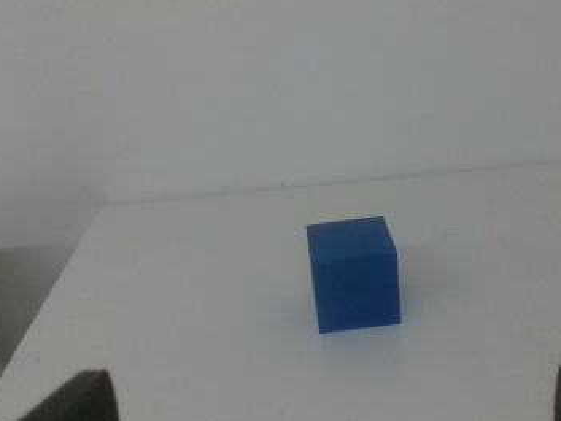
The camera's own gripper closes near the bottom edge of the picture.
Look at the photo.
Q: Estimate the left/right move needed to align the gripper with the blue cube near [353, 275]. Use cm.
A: Right 1.7 cm.
